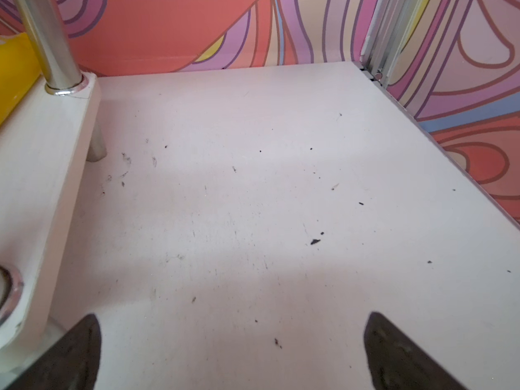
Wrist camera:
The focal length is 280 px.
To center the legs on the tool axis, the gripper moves 0.13 meters left and 0.10 meters up.
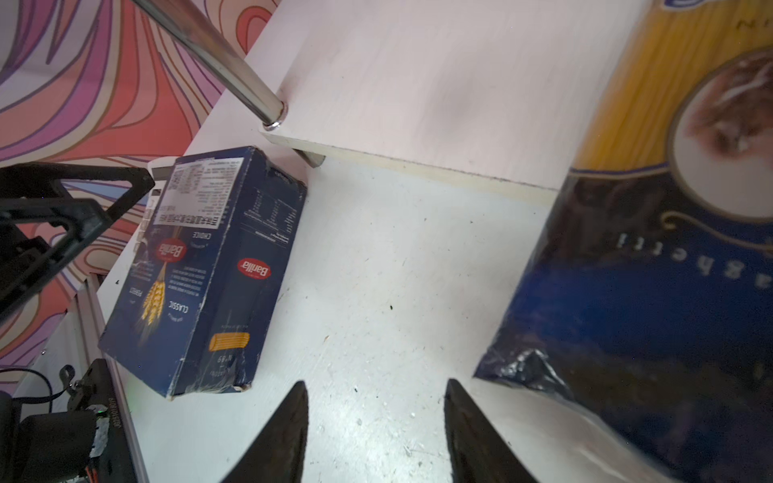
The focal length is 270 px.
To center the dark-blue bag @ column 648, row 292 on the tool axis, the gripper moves 0.09 meters right and 0.04 meters up.
